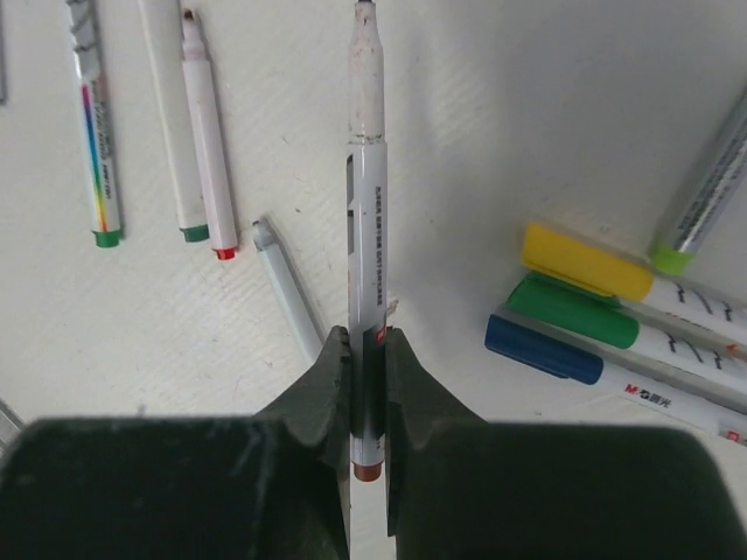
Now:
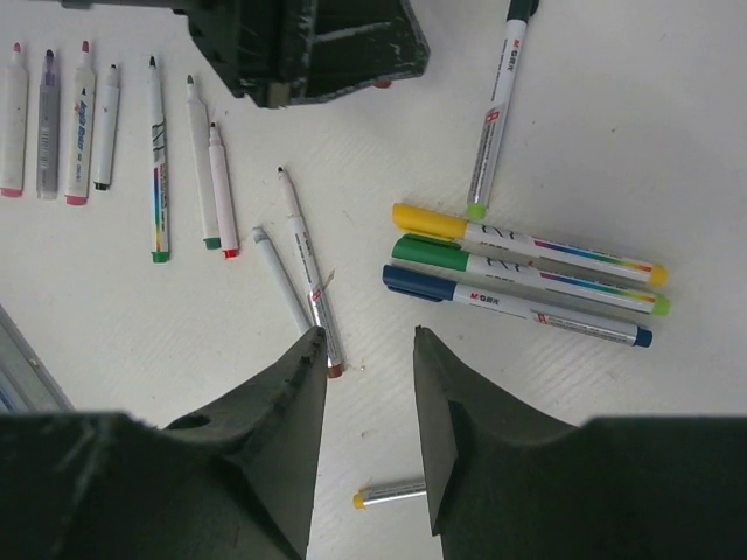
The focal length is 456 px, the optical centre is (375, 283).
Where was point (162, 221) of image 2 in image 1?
[106, 181]
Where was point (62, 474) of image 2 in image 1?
on the gripper
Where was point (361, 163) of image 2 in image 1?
[471, 134]
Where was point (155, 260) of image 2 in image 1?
[100, 244]
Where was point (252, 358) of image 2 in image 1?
[258, 394]
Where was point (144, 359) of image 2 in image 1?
[97, 367]
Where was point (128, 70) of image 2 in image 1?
out of view
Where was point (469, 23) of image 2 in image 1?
out of view
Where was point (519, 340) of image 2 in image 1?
hidden
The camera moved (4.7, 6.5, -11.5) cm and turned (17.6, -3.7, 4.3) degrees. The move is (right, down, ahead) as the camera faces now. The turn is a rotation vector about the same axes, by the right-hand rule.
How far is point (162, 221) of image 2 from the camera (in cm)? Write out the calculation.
Match in image 1: (106, 181)
Lens distortion: small
With the camera's turn undone = (106, 181) rotated by (-17.6, 3.7, -4.3) degrees = (146, 342)
Disparity in y = 342 - 221 = 121 px
Pixels from centre = 342 - 283 = 59 px
Depth = (focal length × move down - pixels from centre × move ahead) / disparity = (456 × 6.5 - 59 × (-11.5)) / 121 = (2964 - (-678.5)) / 121 = 3642.5 / 121 = 30.1 cm
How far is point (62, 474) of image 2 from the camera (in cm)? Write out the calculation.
Match in image 1: it moves with the camera, so can't triangulate
Depth by eye ≈ 3.2 cm
